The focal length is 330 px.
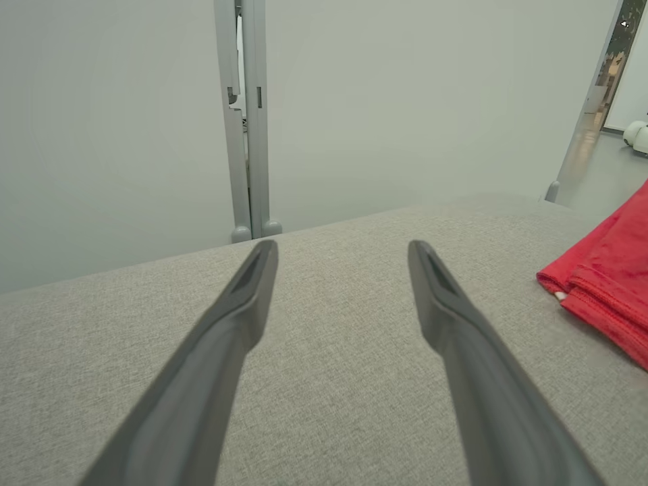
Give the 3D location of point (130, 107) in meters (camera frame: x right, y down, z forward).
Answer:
(-0.295, -0.207, 0.487)

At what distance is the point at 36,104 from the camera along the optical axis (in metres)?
0.431

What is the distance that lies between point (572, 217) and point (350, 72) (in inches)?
18.04

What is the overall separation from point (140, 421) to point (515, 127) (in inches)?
42.10

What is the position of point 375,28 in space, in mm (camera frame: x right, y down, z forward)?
(98, -407, 600)

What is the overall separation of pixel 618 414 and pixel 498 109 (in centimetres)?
82.9

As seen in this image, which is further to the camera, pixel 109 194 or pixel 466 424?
pixel 109 194

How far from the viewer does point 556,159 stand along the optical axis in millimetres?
1034

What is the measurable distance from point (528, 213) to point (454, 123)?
40.7 centimetres

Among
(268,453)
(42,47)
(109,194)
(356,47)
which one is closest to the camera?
(268,453)

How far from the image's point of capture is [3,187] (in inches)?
17.94

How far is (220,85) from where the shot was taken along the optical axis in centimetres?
53.2

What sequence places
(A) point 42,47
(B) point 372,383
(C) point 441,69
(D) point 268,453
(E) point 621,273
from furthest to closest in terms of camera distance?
1. (C) point 441,69
2. (A) point 42,47
3. (E) point 621,273
4. (B) point 372,383
5. (D) point 268,453

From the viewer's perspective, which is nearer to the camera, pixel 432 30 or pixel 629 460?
pixel 629 460

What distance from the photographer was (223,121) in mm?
561

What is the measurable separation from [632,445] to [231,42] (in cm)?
64.2

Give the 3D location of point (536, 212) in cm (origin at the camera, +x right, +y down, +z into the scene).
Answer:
(32.2, -4.6, 48.8)

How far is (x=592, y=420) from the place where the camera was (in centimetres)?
19.4

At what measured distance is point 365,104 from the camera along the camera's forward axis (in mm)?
668

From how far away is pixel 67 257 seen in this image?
0.540m

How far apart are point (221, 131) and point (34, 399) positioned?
1.563 feet

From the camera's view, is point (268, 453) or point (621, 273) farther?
point (621, 273)

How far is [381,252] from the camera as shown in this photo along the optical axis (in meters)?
0.352
